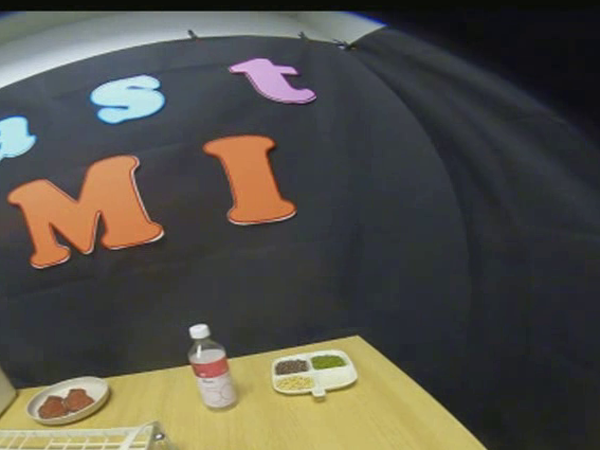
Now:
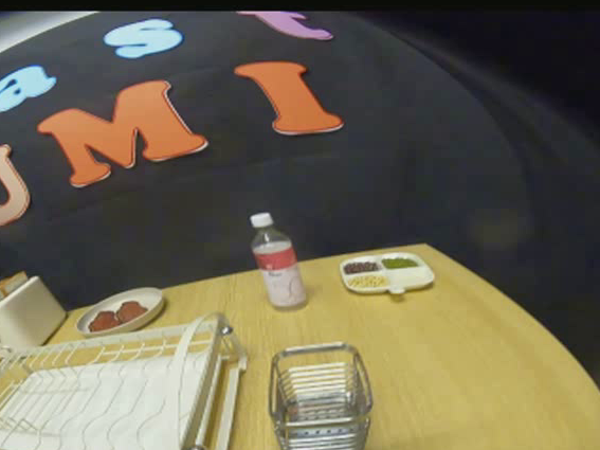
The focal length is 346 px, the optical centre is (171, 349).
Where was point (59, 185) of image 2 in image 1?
[20, 263]
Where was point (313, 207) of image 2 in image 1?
[255, 302]
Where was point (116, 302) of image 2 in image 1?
[65, 388]
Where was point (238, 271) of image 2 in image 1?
[179, 365]
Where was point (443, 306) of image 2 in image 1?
[361, 405]
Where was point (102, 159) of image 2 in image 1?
[62, 241]
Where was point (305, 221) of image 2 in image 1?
[245, 317]
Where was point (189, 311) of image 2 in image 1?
[131, 405]
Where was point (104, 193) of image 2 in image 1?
[61, 277]
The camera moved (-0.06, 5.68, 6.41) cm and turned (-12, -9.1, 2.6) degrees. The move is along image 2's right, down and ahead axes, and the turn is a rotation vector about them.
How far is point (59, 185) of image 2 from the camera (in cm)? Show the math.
In image 1: (20, 263)
Lens distortion: too large to triangulate
Estimated depth ~ 69.4 cm
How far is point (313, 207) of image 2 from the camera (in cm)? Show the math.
In image 1: (255, 302)
Lens distortion: too large to triangulate
Estimated depth ~ 59.9 cm
